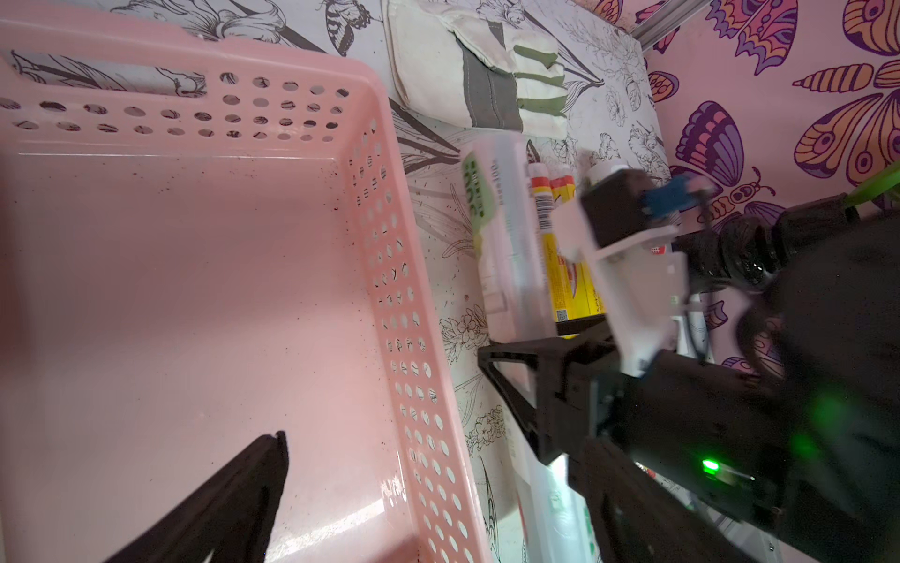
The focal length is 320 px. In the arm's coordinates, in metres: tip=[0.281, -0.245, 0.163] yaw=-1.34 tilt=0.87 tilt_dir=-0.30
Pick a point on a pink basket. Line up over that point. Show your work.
Pink basket: at (217, 294)
Spot straight below the gripper: (327, 403)
Gap right in the picture ≈ -0.072 m
Gap up in the picture ≈ 0.065 m
Picture right, in the arm's axes = (cos(yaw), sin(yaw)) = (cos(-1.34), sin(-1.34)) = (0.229, -0.973)
Picture up, in the arm's axes = (-sin(yaw), cos(yaw)) = (0.973, 0.229)
Move = gap right × picture right + gap up × picture up = -0.072 × (0.229, -0.973) + 0.065 × (0.973, 0.229) = (0.047, 0.085) m
Target = tip + move = (0.281, -0.245) + (0.047, 0.085) = (0.328, -0.160) m
Length of the move = √(0.047² + 0.085²) = 0.097 m
Lined up already (within 0.02 m)? 0.097 ≥ 0.02, so no
